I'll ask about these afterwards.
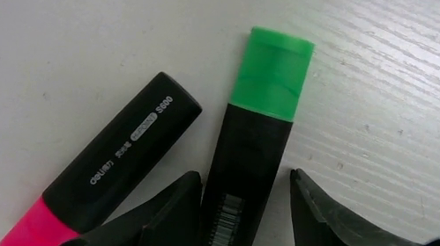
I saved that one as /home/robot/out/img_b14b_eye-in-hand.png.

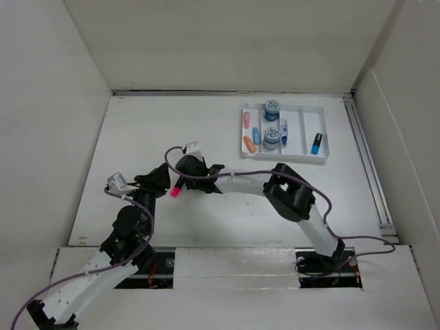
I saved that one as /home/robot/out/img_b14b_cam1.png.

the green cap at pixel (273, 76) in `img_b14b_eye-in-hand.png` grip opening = 25 mm
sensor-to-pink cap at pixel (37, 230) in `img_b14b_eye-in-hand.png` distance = 141 mm
